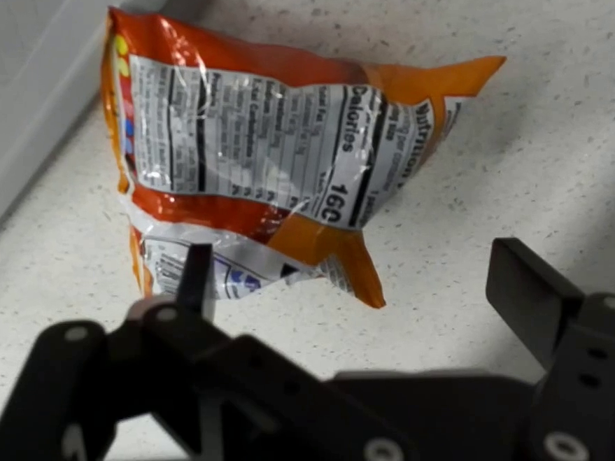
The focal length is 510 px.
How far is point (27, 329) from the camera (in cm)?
26.8
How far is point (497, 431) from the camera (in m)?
0.080
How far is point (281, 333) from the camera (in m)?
0.295
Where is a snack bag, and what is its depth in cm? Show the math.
Pixel: (271, 136)
Endpoints: (275, 280), (304, 51)
Size in the image = sqrt((304 - 275)**2 + (280 - 51)**2) = 231 px
Actual size ~ 7.1 cm
Depth = focal length * actual size / size in the image = 510 * 7.1 / 231 = 15.7 cm
